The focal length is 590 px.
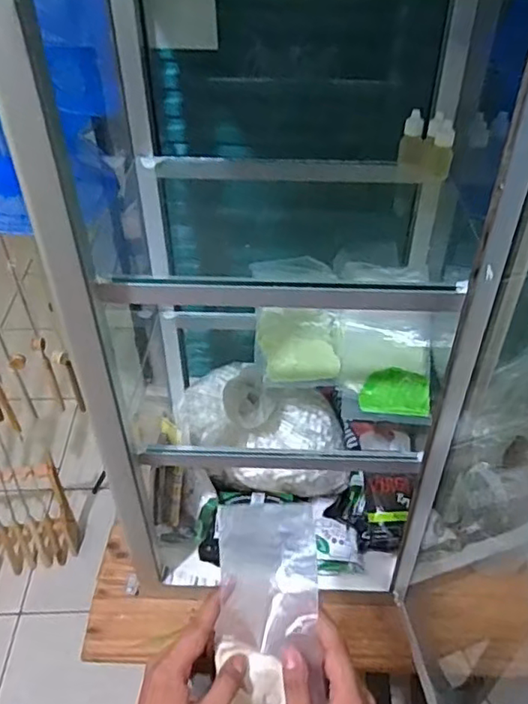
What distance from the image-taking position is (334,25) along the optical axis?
75.8 centimetres

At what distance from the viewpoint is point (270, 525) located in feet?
1.719

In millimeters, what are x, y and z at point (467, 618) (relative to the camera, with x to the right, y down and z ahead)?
(254, 334, 722)

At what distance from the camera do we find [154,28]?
0.595 metres

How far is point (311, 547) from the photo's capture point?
52.7 centimetres

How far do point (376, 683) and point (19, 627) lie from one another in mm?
951

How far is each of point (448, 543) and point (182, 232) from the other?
0.541m

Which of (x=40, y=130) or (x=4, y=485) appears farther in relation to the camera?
(x=4, y=485)

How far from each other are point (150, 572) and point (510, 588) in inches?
17.83

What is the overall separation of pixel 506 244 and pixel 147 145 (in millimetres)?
414

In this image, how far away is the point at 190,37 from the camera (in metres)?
0.606

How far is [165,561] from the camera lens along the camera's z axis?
0.754 m

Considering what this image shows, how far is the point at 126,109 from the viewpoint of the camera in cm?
62.2

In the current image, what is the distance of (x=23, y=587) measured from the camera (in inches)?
63.22

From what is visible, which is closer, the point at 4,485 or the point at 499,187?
the point at 499,187

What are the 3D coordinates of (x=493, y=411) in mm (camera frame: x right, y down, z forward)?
(320, 83, 814)

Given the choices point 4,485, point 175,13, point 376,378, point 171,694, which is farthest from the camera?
point 4,485

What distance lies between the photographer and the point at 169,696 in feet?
1.491

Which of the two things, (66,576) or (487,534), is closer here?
(487,534)

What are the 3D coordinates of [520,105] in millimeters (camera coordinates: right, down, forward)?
(152, -146, 352)

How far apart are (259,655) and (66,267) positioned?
1.166 feet

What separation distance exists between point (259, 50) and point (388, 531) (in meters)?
0.645

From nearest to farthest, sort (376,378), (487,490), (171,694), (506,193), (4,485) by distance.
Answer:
(506,193)
(171,694)
(376,378)
(487,490)
(4,485)
